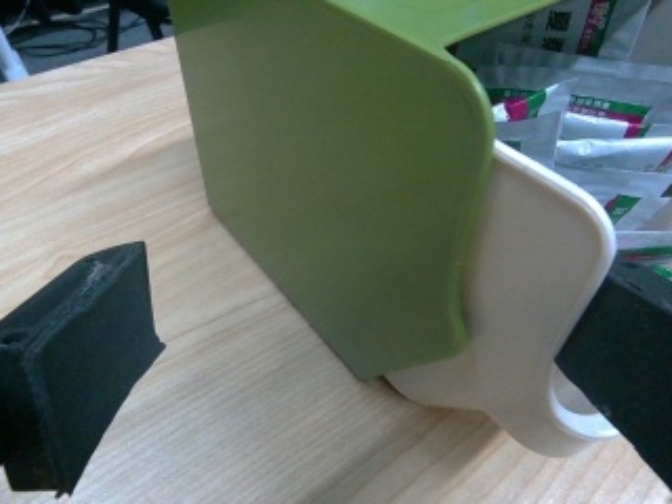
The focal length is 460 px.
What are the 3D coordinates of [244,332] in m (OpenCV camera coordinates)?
(-0.038, 0.034, 0.187)

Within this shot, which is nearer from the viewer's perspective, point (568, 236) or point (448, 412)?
point (568, 236)

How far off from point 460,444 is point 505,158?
12.0 centimetres

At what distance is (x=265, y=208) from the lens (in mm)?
171

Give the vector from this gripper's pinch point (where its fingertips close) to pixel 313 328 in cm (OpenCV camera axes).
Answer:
(-1.3, 2.6, 7.7)

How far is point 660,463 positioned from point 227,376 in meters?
0.139

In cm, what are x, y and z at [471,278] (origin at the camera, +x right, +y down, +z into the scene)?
(3.0, 0.6, 10.2)

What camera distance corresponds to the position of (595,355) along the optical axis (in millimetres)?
79

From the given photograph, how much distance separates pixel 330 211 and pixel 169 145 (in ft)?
0.563

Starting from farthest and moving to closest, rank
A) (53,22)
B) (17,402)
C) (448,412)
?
(53,22)
(448,412)
(17,402)

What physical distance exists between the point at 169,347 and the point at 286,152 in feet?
0.314

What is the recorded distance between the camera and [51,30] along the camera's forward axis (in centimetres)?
163.7

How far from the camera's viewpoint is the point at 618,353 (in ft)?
0.243

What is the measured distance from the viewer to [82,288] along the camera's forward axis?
7.2 cm

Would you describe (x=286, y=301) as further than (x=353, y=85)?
Yes

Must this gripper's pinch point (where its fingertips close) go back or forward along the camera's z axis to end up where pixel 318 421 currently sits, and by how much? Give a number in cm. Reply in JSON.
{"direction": "forward", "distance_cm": 5.2}

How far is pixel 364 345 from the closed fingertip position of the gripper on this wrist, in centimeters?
5.0

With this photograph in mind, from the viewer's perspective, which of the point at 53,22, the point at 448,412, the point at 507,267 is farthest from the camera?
the point at 53,22

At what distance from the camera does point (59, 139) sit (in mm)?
262

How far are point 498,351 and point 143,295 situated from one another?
0.074m

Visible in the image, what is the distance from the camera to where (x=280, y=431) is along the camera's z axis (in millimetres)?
162

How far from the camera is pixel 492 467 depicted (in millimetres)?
159

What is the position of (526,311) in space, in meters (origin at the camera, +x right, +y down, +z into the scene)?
(0.036, 0.011, 0.089)

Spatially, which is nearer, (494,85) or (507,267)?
(507,267)

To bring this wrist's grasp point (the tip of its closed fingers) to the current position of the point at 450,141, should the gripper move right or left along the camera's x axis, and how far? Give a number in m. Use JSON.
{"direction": "right", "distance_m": 0.018}

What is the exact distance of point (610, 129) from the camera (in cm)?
15.8
